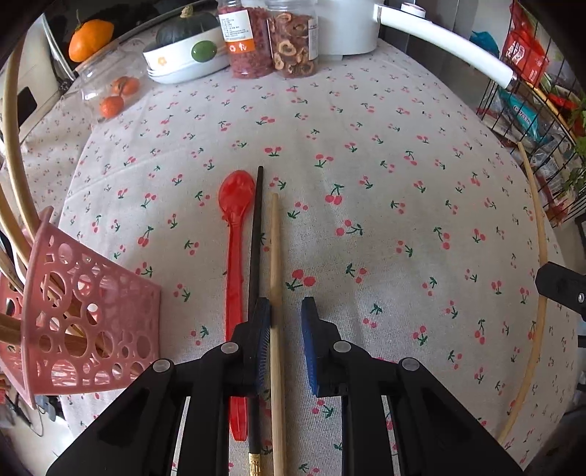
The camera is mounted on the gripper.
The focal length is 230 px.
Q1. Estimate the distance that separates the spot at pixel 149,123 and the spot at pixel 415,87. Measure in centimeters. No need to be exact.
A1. 36 cm.

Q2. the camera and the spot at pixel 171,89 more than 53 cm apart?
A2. No.

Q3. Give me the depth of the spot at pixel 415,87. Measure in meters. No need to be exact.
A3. 0.21 m.

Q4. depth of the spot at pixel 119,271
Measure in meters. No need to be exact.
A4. 0.10 m.

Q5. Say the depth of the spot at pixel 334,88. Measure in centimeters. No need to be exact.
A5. 21 cm.

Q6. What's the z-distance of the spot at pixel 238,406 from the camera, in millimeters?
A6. 105 mm.

